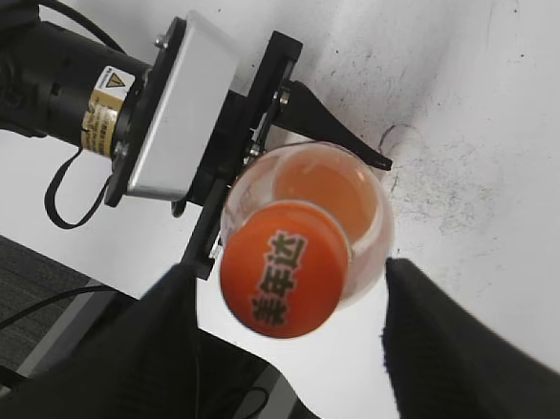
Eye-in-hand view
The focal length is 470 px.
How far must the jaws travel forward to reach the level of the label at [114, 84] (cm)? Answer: 13.2cm
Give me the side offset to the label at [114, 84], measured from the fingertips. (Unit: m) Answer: Left by 0.082m
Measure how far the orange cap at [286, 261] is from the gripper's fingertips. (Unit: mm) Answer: 22mm
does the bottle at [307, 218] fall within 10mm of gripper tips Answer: No
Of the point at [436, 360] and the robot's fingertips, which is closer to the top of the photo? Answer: The robot's fingertips
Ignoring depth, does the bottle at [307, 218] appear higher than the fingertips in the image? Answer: Yes
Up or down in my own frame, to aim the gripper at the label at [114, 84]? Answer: Up
